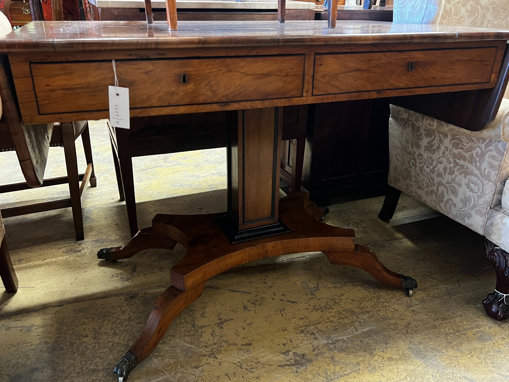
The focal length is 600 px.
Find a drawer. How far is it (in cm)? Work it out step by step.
Position in the image: (167, 81)
Opposite edges: (34, 87), (303, 75)
Span in pixels = sqrt((303 - 34)**2 + (87 - 75)**2) = 269 px
True span ~ 49.4 cm
Depth = focal length * true span / span in pixels = 600 * 49.4 / 269 = 110.2 cm
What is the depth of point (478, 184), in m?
1.503
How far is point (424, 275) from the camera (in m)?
1.629
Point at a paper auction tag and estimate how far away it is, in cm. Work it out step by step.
Position in the image: (118, 106)
Opposite edges: (117, 86), (121, 127)
Span in pixels = sqrt((121 - 117)**2 + (127 - 86)**2) = 41 px
True span ~ 7.4 cm
Depth = focal length * true span / span in pixels = 600 * 7.4 / 41 = 108.3 cm
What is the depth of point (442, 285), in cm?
158.1
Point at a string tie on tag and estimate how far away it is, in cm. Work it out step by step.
Position in the image: (115, 77)
Opposite edges: (113, 59), (117, 96)
Span in pixels = sqrt((117 - 113)**2 + (96 - 59)**2) = 37 px
True span ~ 6.5 cm
Depth = focal length * true span / span in pixels = 600 * 6.5 / 37 = 105.4 cm
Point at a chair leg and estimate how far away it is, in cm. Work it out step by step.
Position in the image: (73, 177)
Opposite edges: (66, 122), (80, 239)
Span in pixels = sqrt((80 - 66)**2 + (239 - 122)**2) = 118 px
True span ~ 33.9 cm
Depth = focal length * true span / span in pixels = 600 * 33.9 / 118 = 172.4 cm
